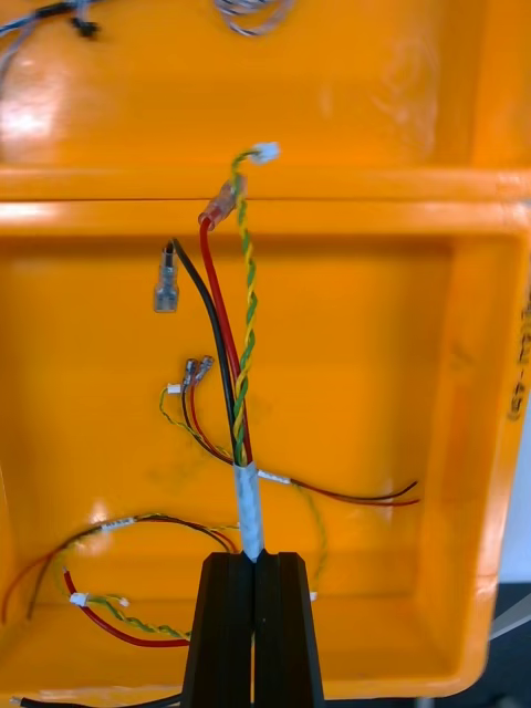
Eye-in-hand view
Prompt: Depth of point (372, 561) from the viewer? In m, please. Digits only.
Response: 0.332

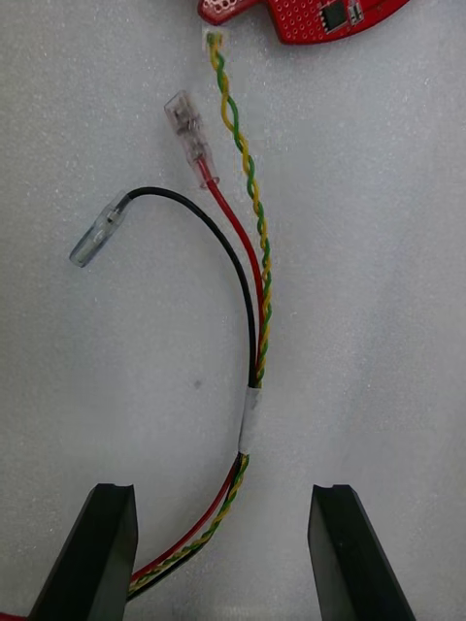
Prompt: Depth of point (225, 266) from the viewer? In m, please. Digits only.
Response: 0.111

